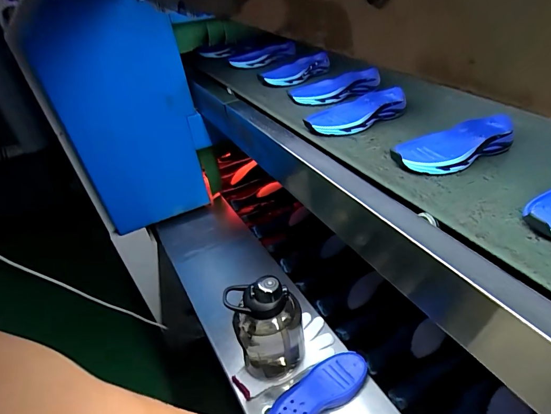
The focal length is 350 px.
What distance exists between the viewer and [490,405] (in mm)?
639

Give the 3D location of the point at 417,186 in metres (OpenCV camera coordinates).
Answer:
(0.205, -0.030, 0.489)

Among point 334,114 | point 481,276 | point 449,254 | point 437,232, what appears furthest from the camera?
point 334,114

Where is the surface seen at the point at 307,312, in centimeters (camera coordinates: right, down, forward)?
(7.7, 25.1, 83.2)

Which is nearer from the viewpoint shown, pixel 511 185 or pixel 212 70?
pixel 511 185

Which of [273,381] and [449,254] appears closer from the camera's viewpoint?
[449,254]

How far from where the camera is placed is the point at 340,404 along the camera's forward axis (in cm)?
64.9

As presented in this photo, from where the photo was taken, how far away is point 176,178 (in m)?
1.37

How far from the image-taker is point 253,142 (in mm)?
733

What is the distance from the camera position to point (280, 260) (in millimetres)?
1064

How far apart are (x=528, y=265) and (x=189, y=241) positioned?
962 mm

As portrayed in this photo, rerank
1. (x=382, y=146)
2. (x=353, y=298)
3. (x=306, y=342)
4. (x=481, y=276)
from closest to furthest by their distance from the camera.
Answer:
(x=481, y=276)
(x=382, y=146)
(x=306, y=342)
(x=353, y=298)

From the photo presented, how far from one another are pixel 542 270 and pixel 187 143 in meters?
1.05

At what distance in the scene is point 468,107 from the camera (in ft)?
2.25

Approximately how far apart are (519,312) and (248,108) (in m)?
0.65

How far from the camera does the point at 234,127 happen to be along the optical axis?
79.4 cm

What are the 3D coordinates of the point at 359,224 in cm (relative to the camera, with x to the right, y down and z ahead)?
(16.2, 3.4, 66.7)

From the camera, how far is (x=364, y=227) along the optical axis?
0.67m

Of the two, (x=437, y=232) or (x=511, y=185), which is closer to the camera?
(x=437, y=232)

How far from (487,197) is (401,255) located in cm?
27.6

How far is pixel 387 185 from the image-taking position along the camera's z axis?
50.2 centimetres

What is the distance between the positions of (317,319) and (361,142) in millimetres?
420

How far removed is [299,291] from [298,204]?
446mm
